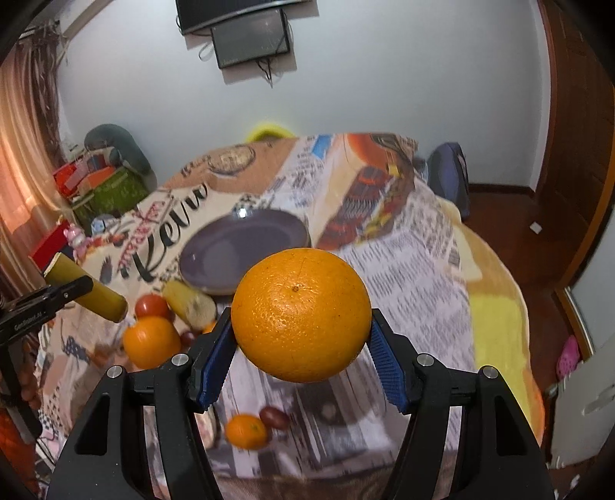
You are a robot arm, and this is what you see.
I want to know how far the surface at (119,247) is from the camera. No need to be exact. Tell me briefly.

The depth is 387mm.

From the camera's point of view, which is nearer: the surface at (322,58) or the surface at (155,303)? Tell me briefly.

That's the surface at (155,303).

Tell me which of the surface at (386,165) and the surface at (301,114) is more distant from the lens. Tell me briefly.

The surface at (301,114) lies farther out.

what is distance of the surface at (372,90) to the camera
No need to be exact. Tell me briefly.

I'd say 1049mm.

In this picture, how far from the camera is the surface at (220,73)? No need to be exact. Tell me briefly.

Approximately 1002mm.

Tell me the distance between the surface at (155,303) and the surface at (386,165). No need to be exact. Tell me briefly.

My estimate is 494mm.

